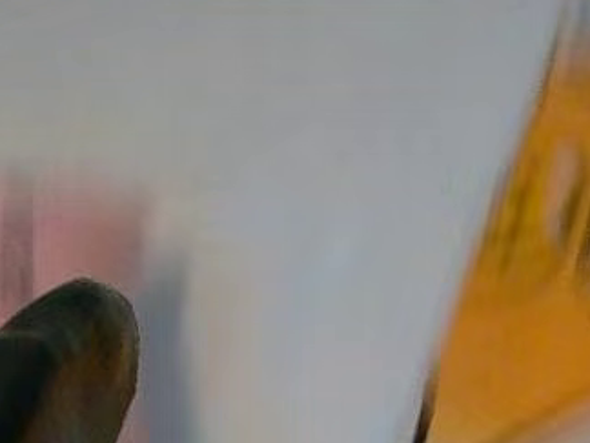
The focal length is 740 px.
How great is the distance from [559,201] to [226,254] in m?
0.21

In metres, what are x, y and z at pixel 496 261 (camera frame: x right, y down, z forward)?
(0.113, 0.023, 0.417)

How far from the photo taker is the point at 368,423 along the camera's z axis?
1.148 feet

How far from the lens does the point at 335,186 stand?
51.9 centimetres

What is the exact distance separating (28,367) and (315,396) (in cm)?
30.4

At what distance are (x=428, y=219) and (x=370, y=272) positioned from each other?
0.06 metres

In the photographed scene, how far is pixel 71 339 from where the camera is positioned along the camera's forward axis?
0.08m

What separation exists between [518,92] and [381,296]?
256 millimetres

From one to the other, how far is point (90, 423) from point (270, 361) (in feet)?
1.02

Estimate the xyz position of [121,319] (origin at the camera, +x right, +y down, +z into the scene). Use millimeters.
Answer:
(-23, 13, 100)

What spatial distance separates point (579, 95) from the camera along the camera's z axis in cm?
55.7

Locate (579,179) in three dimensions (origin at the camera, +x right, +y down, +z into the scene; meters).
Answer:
(0.180, -0.026, 0.468)

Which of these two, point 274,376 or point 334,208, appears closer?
point 274,376

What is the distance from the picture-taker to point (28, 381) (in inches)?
2.91

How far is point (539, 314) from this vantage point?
0.38m

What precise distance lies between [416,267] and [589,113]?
0.20 metres

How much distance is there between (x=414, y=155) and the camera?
1.762 feet

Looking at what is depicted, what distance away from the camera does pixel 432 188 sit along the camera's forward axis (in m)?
0.50

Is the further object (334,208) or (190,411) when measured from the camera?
(334,208)

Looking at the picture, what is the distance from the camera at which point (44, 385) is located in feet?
0.24
